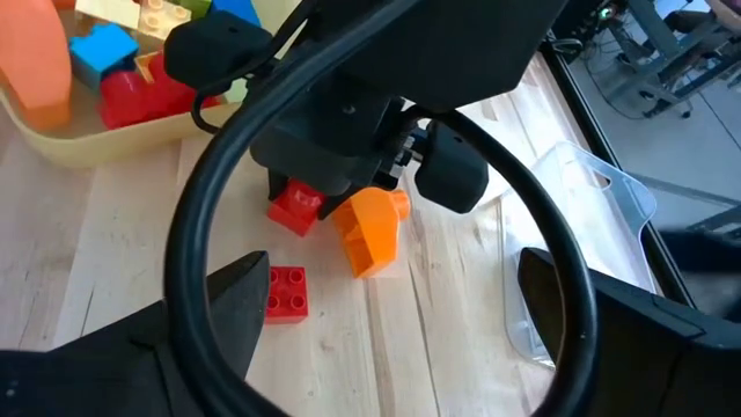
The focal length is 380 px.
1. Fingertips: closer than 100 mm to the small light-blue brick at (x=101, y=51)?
no
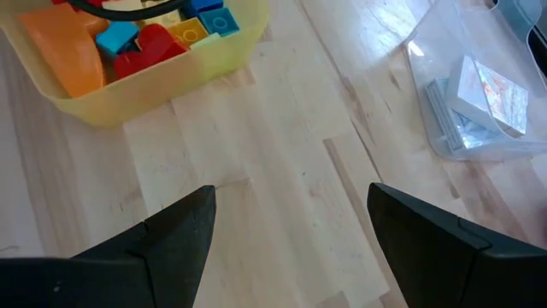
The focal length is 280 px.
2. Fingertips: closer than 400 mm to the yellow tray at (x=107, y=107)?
yes
